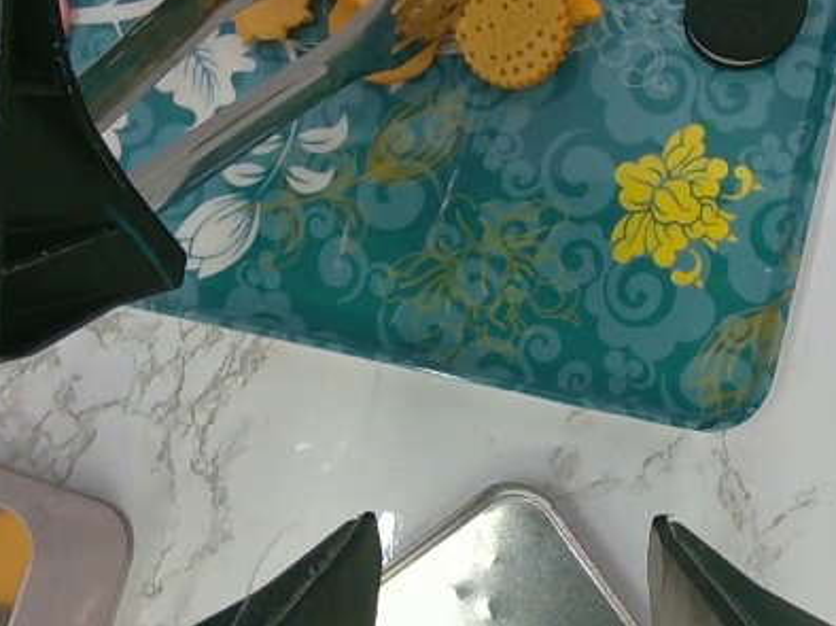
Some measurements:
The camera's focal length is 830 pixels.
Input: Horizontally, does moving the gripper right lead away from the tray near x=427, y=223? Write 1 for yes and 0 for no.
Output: 1
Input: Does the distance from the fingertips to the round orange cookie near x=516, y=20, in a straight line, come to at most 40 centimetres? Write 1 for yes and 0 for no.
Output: 1
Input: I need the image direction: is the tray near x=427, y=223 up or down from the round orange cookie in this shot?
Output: down
